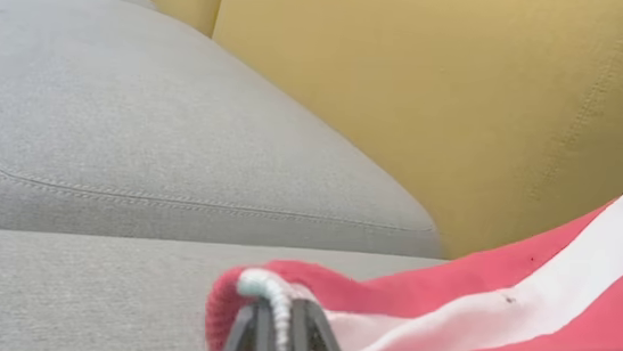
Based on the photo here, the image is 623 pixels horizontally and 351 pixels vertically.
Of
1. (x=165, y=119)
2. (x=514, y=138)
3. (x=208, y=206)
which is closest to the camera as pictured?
(x=208, y=206)

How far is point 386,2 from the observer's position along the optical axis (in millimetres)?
988

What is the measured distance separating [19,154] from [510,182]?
56.2 cm

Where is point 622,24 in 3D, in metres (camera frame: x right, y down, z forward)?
(0.352, -0.169, 0.683)

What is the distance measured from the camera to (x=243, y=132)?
0.666 meters

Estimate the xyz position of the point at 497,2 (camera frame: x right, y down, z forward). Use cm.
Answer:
(24.7, -22.7, 80.7)

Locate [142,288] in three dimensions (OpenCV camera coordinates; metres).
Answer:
(-0.085, 0.057, 0.271)

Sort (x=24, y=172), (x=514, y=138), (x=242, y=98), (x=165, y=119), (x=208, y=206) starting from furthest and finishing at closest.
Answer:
(x=242, y=98)
(x=514, y=138)
(x=165, y=119)
(x=208, y=206)
(x=24, y=172)

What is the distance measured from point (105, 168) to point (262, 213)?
15.7 cm

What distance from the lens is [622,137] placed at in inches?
27.56

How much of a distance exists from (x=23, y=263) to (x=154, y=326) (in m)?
0.077

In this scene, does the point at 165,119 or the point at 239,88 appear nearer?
the point at 165,119

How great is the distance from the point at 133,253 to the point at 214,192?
0.760 ft

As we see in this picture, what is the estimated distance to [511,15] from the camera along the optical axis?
30.71 inches

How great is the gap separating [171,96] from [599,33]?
502 millimetres

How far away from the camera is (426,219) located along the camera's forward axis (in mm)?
727

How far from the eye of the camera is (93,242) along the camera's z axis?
312mm

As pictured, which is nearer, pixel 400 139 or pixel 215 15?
pixel 400 139

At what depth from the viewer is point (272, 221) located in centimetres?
56.5

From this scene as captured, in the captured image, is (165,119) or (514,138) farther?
(514,138)

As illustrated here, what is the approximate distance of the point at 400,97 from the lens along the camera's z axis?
2.974 ft

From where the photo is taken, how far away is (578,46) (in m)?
0.699

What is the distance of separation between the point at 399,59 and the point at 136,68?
1.352 ft
